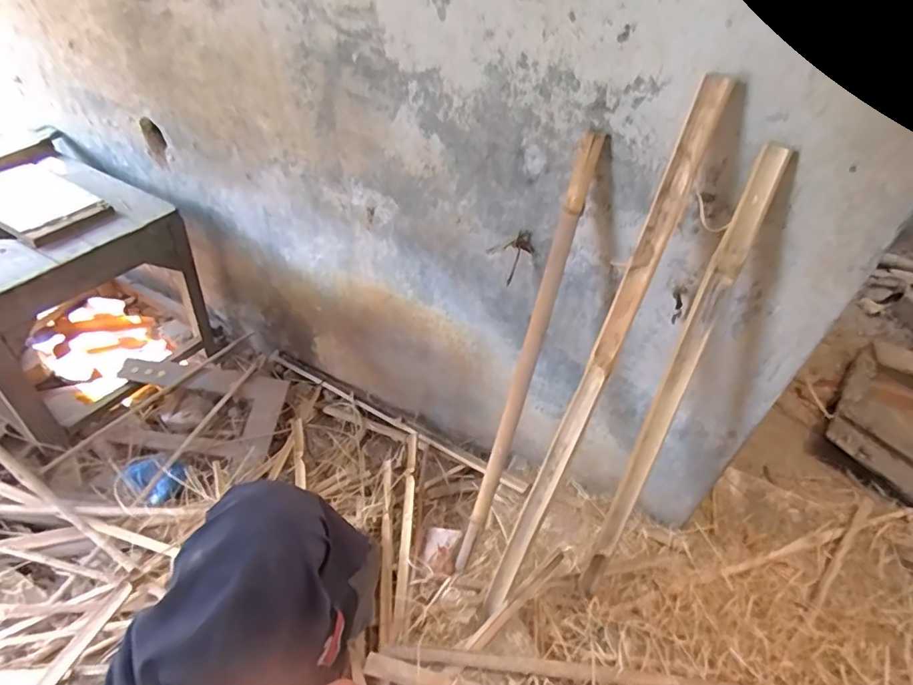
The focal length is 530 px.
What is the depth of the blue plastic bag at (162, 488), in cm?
106.1
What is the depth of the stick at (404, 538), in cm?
101.5
